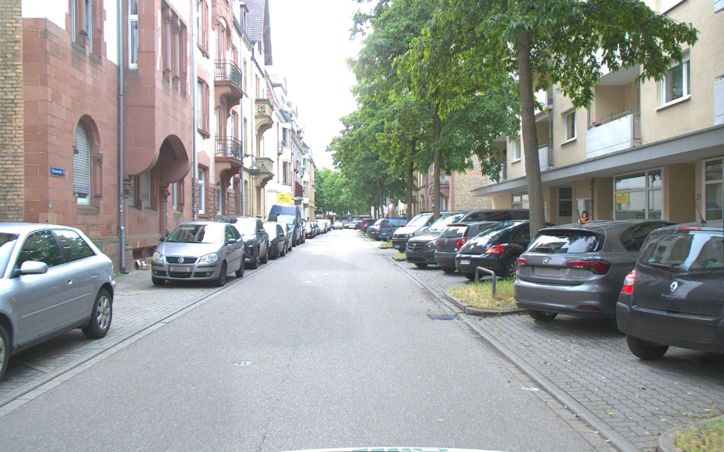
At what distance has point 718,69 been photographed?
16143 mm

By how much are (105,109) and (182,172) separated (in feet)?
16.0

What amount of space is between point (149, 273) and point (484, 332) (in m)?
11.4

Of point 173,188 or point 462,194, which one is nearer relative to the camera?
point 173,188

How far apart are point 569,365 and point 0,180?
12063 millimetres

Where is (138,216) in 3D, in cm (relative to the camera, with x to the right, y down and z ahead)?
(-703, -19, 1869)

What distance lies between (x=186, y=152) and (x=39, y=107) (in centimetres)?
755

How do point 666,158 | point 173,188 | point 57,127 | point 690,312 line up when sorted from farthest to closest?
1. point 173,188
2. point 666,158
3. point 57,127
4. point 690,312

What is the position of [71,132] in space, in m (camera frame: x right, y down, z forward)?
(-6.84, -1.98, 14.05)

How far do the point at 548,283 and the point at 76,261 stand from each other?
20.1ft

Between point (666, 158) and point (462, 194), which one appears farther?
point (462, 194)

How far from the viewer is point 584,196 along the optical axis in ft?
83.9

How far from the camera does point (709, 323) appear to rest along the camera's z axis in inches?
225

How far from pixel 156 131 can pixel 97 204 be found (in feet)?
8.72

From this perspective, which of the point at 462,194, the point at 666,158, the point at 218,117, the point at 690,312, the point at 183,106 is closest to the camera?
the point at 690,312

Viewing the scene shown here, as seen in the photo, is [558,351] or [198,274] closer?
[558,351]

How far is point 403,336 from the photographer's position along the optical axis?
828cm

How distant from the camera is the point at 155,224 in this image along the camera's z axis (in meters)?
20.3

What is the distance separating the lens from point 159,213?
20725 mm

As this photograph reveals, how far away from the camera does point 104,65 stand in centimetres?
1601

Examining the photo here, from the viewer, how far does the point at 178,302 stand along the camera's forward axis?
443 inches

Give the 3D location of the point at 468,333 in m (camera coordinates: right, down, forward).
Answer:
(1.43, 1.51, 8.65)

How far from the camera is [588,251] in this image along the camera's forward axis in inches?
321
